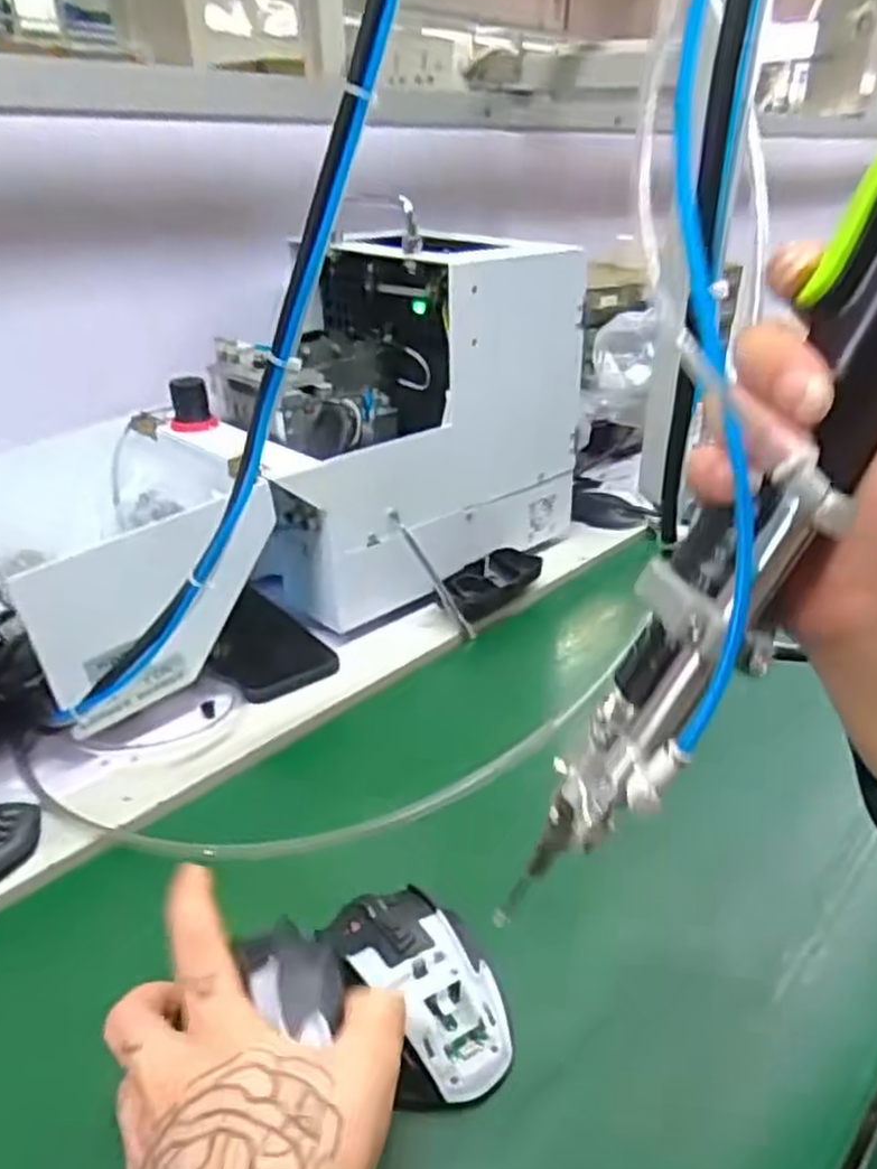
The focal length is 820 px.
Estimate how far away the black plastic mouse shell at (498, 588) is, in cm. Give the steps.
Endpoints: (452, 611), (539, 553)
Physical size ~ 9.4 cm
Apparent size = sqrt((539 - 452)**2 + (611 - 553)**2) = 105 px
Depth = focal length * physical size / apparent size = 820 * 9.4 / 105 = 73.4 cm
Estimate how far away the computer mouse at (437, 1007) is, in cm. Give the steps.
Endpoints: (376, 894), (472, 1107)
Physical size ~ 11.2 cm
Apparent size = sqrt((472 - 376)**2 + (1107 - 894)**2) = 234 px
Depth = focal length * physical size / apparent size = 820 * 11.2 / 234 = 39.2 cm
